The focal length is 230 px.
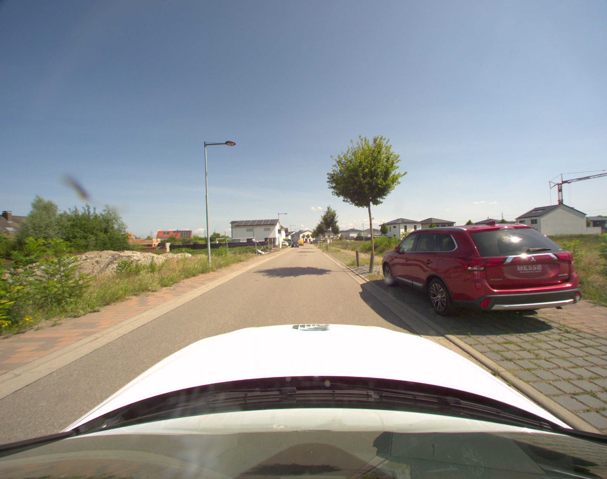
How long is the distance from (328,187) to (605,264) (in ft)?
29.7

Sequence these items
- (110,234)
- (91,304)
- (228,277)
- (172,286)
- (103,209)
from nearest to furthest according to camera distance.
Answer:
(91,304), (172,286), (228,277), (110,234), (103,209)

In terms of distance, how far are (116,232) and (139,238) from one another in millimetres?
30139

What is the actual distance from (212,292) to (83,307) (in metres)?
2.69

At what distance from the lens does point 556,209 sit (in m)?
65.1

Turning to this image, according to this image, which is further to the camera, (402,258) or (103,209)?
(103,209)

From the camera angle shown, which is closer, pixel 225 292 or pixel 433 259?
pixel 433 259

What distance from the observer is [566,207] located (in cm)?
6507

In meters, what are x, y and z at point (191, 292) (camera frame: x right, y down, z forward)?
(-3.39, 1.58, 6.64)

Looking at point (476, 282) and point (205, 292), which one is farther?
point (205, 292)

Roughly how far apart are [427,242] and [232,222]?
197ft

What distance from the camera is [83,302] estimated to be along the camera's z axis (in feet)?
18.2

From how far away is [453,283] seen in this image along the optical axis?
383 cm

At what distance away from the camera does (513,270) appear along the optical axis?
3287 millimetres

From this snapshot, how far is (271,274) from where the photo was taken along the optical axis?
10.0 meters

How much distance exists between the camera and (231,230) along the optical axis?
6025 centimetres

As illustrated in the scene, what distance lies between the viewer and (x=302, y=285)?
7.48m

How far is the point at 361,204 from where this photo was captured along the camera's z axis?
10.3 metres

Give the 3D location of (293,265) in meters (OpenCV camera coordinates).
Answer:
(-0.84, 1.61, 13.47)

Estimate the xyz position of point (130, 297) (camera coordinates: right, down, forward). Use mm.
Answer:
(-4796, 1576, 6149)

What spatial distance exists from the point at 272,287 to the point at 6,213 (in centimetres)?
6514

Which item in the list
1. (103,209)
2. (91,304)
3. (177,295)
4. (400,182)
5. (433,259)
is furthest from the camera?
(103,209)

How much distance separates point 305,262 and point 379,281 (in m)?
8.14
